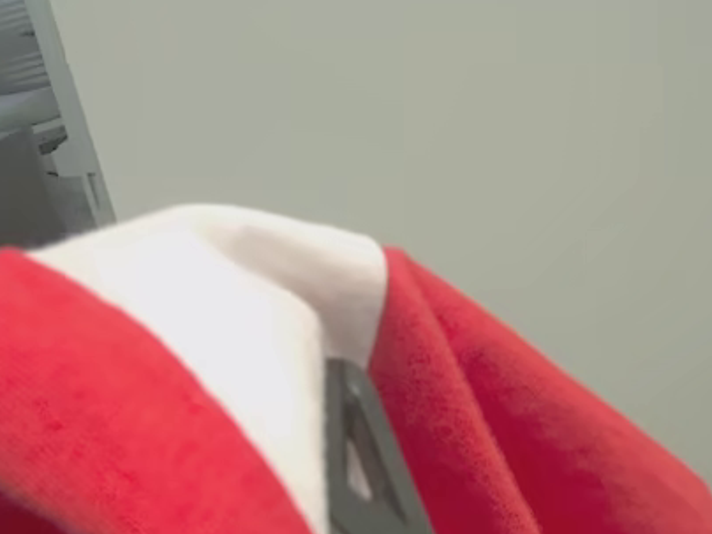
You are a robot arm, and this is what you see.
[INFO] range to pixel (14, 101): 234 cm.
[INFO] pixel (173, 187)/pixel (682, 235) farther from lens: Pixel (173, 187).
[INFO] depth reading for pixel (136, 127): 74 cm.
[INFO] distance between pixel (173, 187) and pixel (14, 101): 183 cm.
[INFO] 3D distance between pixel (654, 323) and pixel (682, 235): 7 cm.
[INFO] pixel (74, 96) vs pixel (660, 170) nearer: Pixel (660, 170).
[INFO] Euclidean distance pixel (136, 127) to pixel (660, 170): 42 cm.
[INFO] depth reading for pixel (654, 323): 64 cm.
